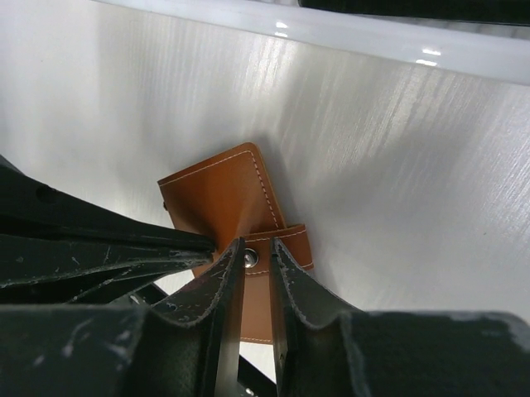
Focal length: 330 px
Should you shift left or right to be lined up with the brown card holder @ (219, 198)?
left
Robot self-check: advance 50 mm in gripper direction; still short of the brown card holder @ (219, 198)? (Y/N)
N
